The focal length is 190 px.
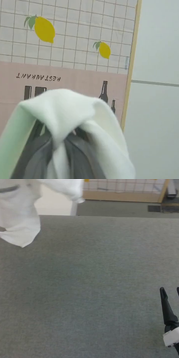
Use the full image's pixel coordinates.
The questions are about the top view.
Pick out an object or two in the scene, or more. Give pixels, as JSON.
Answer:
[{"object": "garment", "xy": [66, 112]}]

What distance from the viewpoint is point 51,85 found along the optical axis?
74.4 cm

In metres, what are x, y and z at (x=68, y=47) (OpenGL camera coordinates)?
(-0.087, 0.176, -0.793)

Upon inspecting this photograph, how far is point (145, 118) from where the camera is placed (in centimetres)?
121.1

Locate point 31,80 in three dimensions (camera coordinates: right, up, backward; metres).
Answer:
(-0.230, 0.037, -0.730)

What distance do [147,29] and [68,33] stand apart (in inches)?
23.49

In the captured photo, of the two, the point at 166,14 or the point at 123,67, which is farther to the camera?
the point at 166,14

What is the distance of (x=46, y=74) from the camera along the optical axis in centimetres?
75.6

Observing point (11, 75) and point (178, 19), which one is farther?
point (178, 19)

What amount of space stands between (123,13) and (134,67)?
37.0cm

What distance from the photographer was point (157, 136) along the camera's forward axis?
4.134ft

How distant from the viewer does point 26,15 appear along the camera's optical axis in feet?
2.323

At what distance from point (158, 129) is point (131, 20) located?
0.696 meters

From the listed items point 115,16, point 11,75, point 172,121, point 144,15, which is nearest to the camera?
point 11,75

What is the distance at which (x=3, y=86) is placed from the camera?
2.237 feet

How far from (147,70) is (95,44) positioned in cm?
50.1

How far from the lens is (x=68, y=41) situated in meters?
0.792

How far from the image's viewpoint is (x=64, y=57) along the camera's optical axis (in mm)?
787
